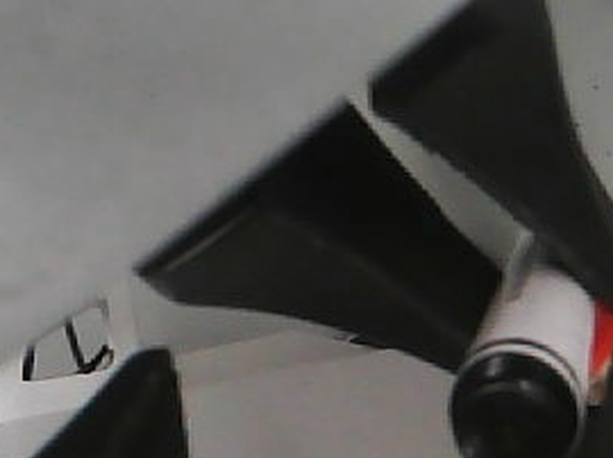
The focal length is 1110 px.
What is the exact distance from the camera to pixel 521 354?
130 mm

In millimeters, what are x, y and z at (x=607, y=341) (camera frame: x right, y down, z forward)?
(42, 16, 154)

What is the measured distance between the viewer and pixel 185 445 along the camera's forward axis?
11.9 cm

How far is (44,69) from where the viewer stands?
50 millimetres

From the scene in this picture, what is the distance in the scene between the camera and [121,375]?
109 millimetres

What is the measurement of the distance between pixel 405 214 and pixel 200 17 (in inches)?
4.17

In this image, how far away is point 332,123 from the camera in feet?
0.499

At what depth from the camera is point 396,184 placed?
0.520 ft

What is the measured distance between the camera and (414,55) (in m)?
0.126

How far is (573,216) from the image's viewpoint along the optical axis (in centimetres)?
14.6

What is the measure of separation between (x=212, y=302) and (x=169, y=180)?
0.301 feet

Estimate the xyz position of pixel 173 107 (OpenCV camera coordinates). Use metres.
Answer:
(-0.006, -0.006, 0.054)

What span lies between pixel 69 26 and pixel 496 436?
9.5 cm

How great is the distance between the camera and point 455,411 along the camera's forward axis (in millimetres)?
134

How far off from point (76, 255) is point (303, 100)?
0.047 ft

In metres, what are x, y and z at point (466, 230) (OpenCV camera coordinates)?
(0.026, 0.000, 0.182)

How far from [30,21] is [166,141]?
0.034 ft
